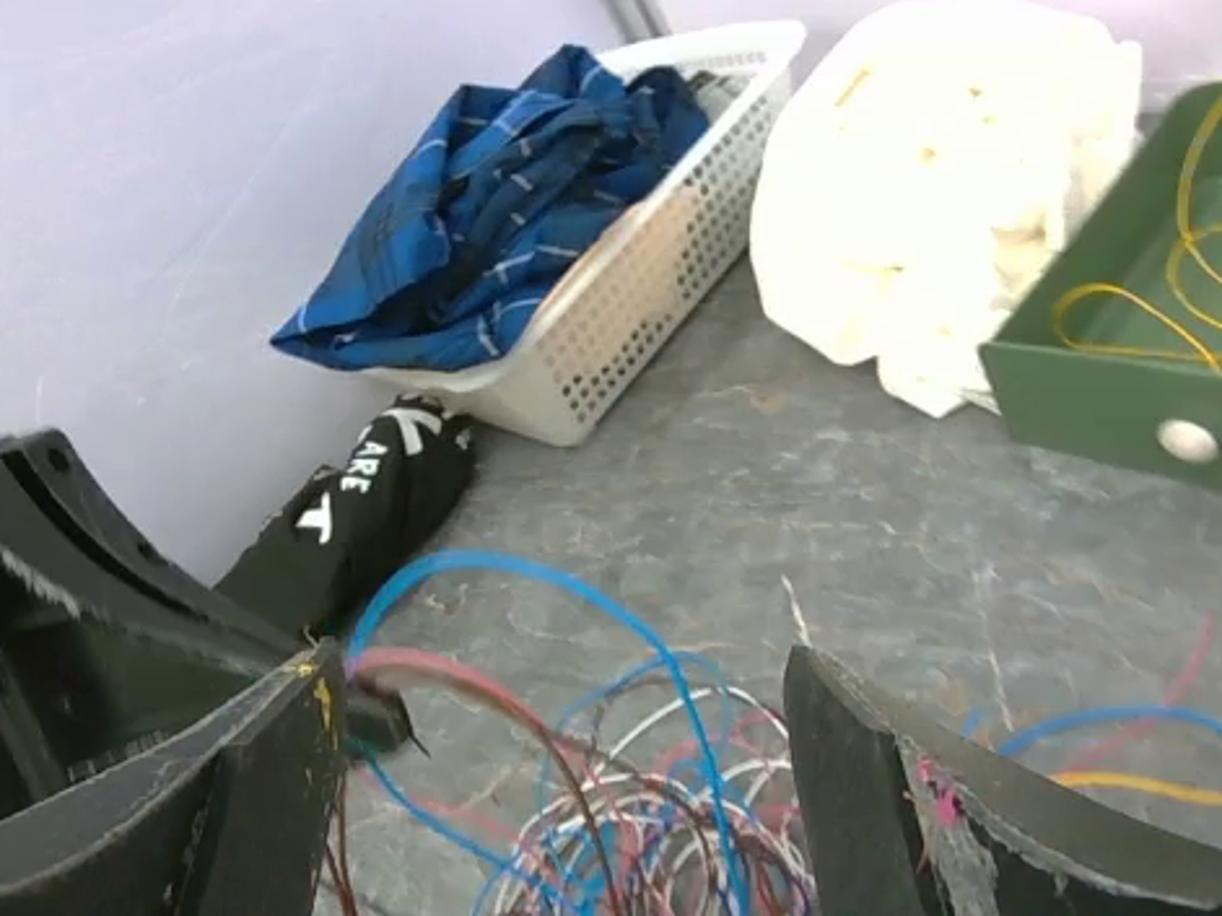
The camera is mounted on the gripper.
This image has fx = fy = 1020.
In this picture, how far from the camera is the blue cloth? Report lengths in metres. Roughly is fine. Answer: It's roughly 0.58 meters from the lens.
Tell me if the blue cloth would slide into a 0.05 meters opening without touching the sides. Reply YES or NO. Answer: NO
